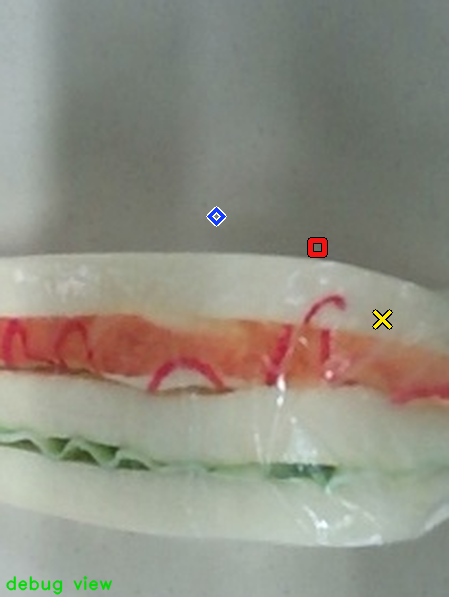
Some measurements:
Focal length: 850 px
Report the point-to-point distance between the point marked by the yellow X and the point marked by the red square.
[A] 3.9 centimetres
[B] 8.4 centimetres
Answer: B
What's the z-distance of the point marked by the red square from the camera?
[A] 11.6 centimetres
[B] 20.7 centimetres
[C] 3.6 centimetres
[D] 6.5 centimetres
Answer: B
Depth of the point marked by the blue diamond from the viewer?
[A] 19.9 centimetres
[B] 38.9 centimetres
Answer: A
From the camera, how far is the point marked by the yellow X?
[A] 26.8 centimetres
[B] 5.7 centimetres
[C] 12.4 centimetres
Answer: C
